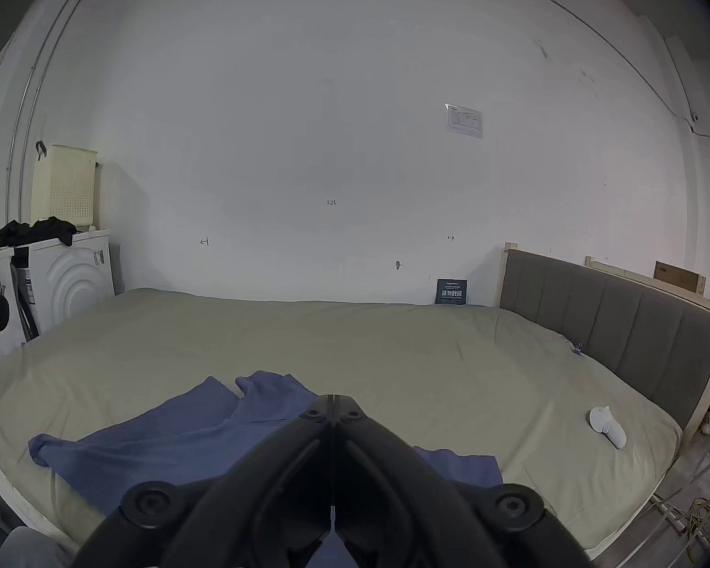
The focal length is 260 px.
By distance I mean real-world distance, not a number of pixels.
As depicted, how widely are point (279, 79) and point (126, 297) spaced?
1.320m

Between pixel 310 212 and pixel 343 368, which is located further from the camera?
pixel 310 212

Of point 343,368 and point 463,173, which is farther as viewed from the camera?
point 463,173

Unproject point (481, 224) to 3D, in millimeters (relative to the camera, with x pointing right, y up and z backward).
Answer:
(674, 313, -1261)

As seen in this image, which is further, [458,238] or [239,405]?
[458,238]

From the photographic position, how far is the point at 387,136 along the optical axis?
1.124 metres

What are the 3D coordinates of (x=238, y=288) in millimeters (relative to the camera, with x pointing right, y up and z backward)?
(-585, -23, -1223)

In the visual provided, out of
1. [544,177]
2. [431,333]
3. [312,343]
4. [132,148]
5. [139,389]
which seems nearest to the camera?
[139,389]

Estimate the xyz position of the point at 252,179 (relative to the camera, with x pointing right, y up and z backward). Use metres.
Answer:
(-0.480, 0.503, -1.115)

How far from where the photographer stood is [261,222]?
1.165 meters

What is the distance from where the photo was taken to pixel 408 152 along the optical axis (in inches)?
45.25

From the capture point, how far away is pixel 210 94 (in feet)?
3.209

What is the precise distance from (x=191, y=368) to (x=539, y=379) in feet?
3.029

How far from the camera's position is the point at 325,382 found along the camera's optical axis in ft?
1.912

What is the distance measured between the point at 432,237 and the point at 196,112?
4.599 ft

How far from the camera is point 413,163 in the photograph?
1.165 metres

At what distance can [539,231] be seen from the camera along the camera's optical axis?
4.266 ft

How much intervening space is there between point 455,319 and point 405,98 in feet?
3.550

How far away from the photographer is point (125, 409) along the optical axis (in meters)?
0.350

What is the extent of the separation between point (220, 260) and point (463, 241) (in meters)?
1.239

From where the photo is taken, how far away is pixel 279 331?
834mm

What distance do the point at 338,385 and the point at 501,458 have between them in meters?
0.384

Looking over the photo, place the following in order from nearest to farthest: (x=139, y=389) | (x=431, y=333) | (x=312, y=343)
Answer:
(x=139, y=389)
(x=312, y=343)
(x=431, y=333)
